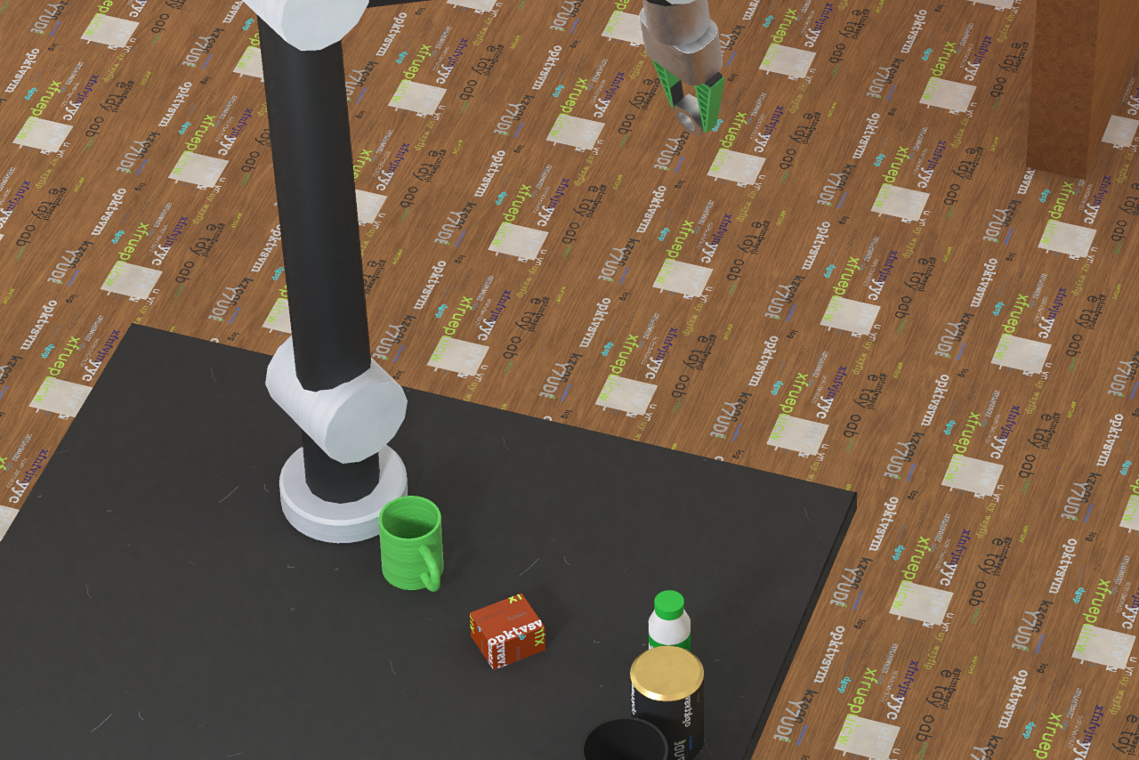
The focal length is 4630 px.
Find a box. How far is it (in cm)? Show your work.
Position in the image: (507, 631)
Edge pixels: (476, 643), (539, 619)
Span in the image = sqrt((539 - 476)^2 + (643 - 619)^2) = 67 px
Physical span ≈ 7.0 cm
Depth = focal length * physical span / span in the image = 4630 * 7.0 / 67 = 483.7 cm
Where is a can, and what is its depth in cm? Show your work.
Position in the image: (670, 698)
Edge pixels: (631, 703), (703, 703)
Span in the image = 703 - 631 = 72 px
Physical span ≈ 7.2 cm
Depth = focal length * physical span / span in the image = 4630 * 7.2 / 72 = 463.0 cm
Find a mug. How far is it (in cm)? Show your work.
Position in the image: (411, 543)
Edge pixels: (408, 496), (413, 589)
Span in the image = sqrt((413 - 408)^2 + (589 - 496)^2) = 93 px
Physical span ≈ 9.8 cm
Depth = focal length * physical span / span in the image = 4630 * 9.8 / 93 = 487.9 cm
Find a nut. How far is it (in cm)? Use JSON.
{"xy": [689, 115], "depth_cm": 493.3}
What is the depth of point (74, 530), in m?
4.945
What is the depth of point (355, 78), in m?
6.822
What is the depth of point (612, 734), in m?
4.616
